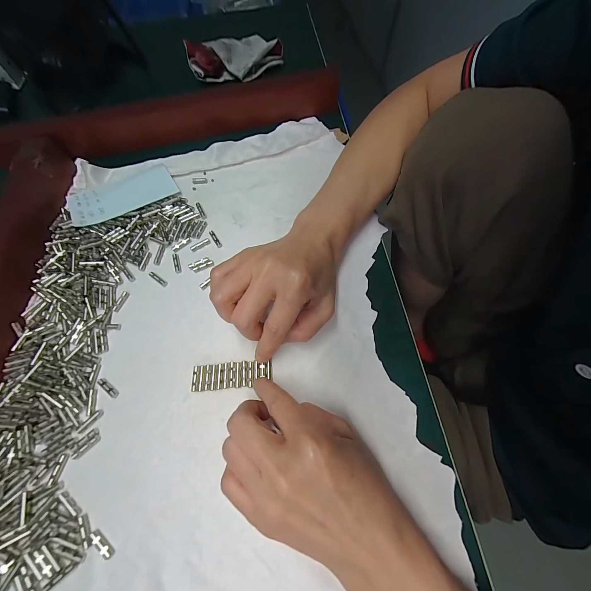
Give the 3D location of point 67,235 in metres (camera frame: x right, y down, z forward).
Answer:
(-0.228, -0.060, 0.264)

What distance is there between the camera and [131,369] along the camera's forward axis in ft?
0.727

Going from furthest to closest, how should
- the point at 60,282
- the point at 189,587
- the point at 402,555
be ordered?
1. the point at 60,282
2. the point at 189,587
3. the point at 402,555

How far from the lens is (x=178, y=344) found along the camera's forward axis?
0.229m

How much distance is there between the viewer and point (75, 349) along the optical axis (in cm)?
22.5

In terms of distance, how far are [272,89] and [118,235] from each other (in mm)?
233

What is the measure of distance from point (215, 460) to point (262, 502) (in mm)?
75

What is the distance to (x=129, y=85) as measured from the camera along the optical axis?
0.401 meters

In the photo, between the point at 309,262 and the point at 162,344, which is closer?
the point at 309,262

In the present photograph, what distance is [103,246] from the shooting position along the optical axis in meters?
0.259

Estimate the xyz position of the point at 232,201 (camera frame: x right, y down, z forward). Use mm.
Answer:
(-68, -101, 284)

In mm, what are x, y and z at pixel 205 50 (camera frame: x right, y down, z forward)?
(-121, -329, 354)

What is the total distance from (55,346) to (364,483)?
0.847 ft

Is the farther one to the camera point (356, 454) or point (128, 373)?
point (128, 373)

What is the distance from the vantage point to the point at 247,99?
297mm

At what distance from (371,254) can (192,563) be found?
270 mm

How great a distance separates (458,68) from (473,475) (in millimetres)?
446

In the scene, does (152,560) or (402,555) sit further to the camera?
(152,560)

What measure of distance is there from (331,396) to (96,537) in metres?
0.186

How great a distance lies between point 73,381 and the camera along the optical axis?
0.693ft

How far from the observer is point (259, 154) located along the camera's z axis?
12.12 inches

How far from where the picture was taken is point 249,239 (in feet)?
0.887

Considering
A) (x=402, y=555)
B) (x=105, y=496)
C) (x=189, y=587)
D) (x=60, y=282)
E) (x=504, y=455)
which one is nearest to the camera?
(x=402, y=555)
